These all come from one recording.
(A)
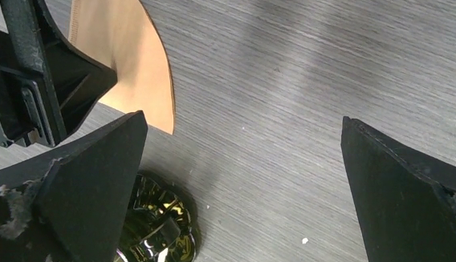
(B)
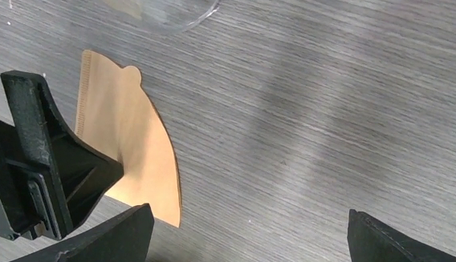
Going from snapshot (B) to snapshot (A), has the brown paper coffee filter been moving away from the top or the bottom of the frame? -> the bottom
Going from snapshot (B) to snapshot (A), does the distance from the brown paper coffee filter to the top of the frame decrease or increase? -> decrease
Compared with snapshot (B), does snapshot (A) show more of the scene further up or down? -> down
